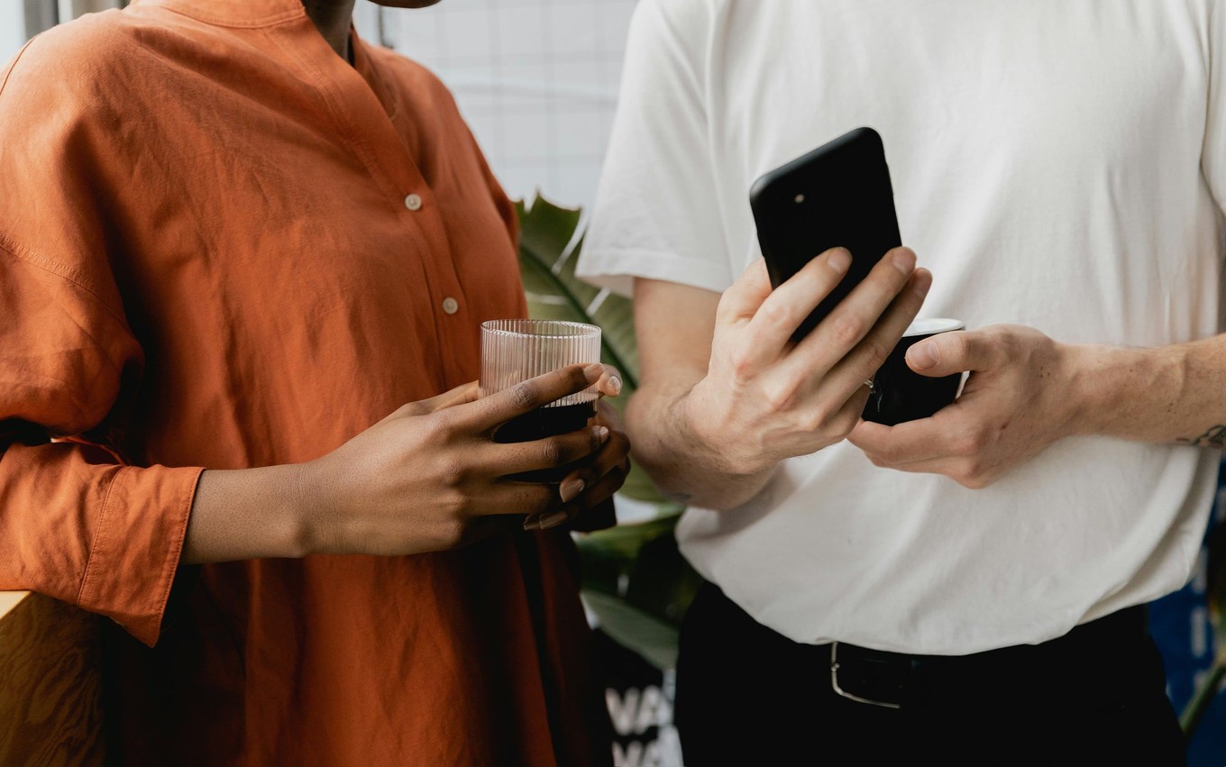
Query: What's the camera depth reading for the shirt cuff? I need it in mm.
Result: 664
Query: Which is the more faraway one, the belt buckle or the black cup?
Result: belt buckle
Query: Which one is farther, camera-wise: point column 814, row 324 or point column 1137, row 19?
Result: point column 1137, row 19
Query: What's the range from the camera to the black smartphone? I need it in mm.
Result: 649
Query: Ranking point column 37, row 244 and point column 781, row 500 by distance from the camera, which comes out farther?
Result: point column 781, row 500
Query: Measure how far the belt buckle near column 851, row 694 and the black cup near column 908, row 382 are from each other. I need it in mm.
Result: 269
